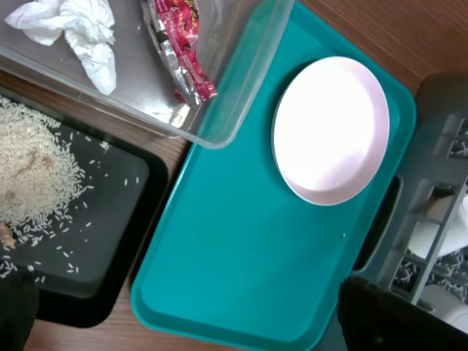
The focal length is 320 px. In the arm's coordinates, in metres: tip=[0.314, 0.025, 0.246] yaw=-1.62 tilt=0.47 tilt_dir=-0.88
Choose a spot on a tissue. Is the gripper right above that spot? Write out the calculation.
Tissue: at (46, 18)
Going straight down, the gripper lands at: (103, 175)
Offset right in the picture ≈ -0.045 m
Offset up in the picture ≈ 0.137 m
Picture right, in the arm's axes = (cos(yaw), sin(yaw)) = (cos(-1.62), sin(-1.62)) = (-0.049, -0.999)
Picture up, in the arm's axes = (-sin(yaw), cos(yaw)) = (0.999, -0.049)
Move = offset right · picture right + offset up · picture up = -0.045 · (-0.049, -0.999) + 0.137 · (0.999, -0.049) = (0.139, 0.038) m
New position = tip + move = (0.314, 0.025) + (0.139, 0.038) = (0.453, 0.063) m
Length of the move = √(0.139² + 0.038²) = 0.144 m
Lined up (within 0.02 m)? 0.144 ≥ 0.02, so no
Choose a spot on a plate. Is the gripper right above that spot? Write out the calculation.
Plate: at (331, 113)
Going straight down, the gripper lands at: (103, 175)
Offset right in the picture ≈ 0.291 m
Offset up in the picture ≈ 0.070 m
Picture right, in the arm's axes = (cos(yaw), sin(yaw)) = (cos(-1.62), sin(-1.62)) = (-0.049, -0.999)
Picture up, in the arm's axes = (-sin(yaw), cos(yaw)) = (0.999, -0.049)
Move = offset right · picture right + offset up · picture up = 0.291 · (-0.049, -0.999) + 0.070 · (0.999, -0.049) = (0.056, -0.294) m
New position = tip + move = (0.314, 0.025) + (0.056, -0.294) = (0.370, -0.269) m
Length of the move = √(0.056² + (-0.294)²) = 0.299 m
Lined up (within 0.02 m)? 0.299 ≥ 0.02, so no
